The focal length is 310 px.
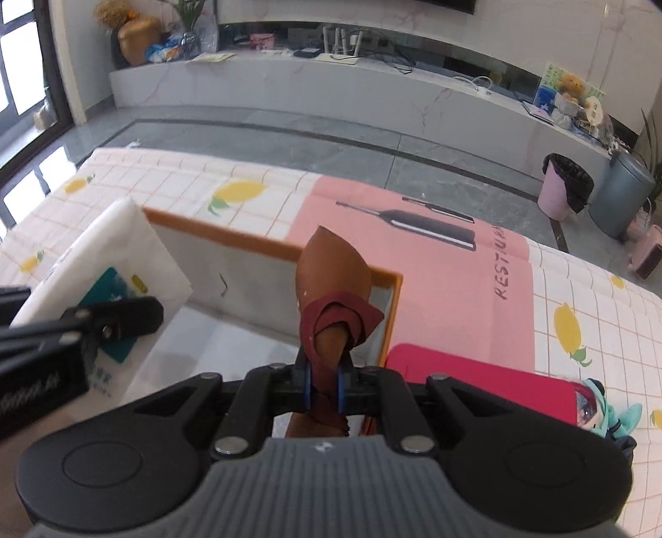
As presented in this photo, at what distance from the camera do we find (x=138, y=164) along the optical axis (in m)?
0.431

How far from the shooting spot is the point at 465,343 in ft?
0.892

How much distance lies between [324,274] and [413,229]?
0.840 feet

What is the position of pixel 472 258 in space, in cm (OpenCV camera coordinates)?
(16.0, -1.3, 33.6)

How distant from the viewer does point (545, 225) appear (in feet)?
3.522

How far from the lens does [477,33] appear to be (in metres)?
1.092

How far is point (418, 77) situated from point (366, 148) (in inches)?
17.16

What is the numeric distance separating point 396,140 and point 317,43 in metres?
0.700

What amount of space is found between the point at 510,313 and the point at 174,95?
2.021 metres

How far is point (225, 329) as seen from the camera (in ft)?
0.864

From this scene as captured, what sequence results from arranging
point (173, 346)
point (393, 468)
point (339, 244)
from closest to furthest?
point (393, 468)
point (339, 244)
point (173, 346)

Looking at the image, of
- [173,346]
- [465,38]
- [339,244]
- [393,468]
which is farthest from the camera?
[465,38]

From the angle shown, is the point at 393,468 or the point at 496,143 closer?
the point at 393,468

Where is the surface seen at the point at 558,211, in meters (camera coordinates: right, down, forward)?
(0.941, -0.244, 1.051)

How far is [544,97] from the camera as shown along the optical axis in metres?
1.164

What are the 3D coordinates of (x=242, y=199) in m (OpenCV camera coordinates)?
(-0.108, -0.086, 0.374)

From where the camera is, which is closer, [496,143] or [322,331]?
[322,331]

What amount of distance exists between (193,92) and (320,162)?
3.347ft

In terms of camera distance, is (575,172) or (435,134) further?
(435,134)

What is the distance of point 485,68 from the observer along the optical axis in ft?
4.032

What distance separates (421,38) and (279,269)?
5.308 ft

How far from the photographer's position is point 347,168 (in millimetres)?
1182

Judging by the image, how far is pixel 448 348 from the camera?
26.8 cm
